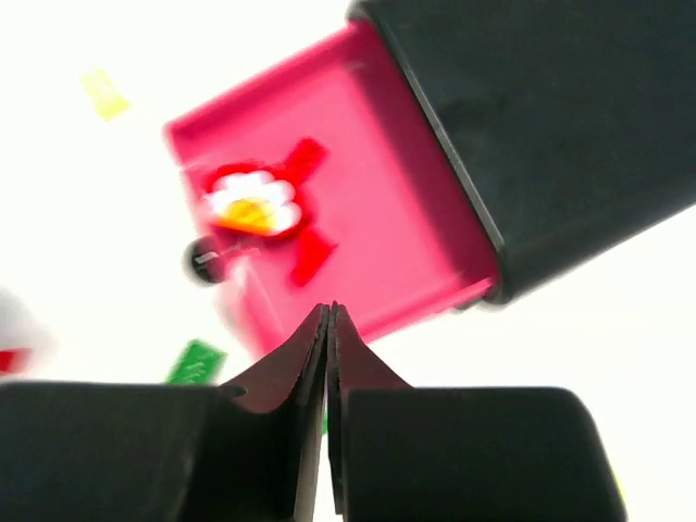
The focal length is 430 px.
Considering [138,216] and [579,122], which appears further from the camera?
[138,216]

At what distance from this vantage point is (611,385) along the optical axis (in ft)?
1.313

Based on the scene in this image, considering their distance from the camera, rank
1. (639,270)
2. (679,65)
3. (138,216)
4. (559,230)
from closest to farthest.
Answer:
1. (559,230)
2. (679,65)
3. (138,216)
4. (639,270)

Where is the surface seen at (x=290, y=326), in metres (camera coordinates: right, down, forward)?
(-0.036, 0.038, 0.271)

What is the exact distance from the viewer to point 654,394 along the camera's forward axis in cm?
40.3

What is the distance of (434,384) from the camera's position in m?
0.383

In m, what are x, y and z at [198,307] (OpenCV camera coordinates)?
(-0.132, 0.035, 0.373)

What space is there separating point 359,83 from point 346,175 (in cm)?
6.1

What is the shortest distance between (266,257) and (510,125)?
16.2cm

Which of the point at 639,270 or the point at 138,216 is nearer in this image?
the point at 138,216

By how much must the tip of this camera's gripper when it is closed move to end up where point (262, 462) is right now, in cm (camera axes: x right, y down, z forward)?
(-0.4, 0.8, -9.7)

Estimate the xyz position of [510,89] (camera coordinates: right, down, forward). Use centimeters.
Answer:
(8.8, -9.6, 22.9)

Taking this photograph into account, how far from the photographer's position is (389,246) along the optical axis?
0.270 metres

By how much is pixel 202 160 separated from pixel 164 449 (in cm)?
27.8

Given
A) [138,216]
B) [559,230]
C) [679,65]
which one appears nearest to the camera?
[559,230]

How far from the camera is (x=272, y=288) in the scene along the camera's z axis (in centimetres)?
27.3

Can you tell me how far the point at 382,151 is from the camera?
0.273 meters

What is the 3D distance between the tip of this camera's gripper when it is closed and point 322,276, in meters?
0.123

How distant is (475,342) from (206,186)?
0.271 meters

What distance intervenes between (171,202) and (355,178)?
19.9cm

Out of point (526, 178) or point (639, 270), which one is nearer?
point (526, 178)

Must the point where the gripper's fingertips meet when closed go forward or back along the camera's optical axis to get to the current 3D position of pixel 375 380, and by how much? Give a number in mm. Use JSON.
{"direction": "back", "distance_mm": 65}

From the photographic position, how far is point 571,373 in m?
0.398

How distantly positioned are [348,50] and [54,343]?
0.332 meters

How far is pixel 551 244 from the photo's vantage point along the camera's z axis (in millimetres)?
221

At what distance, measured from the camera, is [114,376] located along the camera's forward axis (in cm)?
35.7

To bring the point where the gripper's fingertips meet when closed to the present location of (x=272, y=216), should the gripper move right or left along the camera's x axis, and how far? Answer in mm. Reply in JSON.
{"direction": "left", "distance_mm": 38}
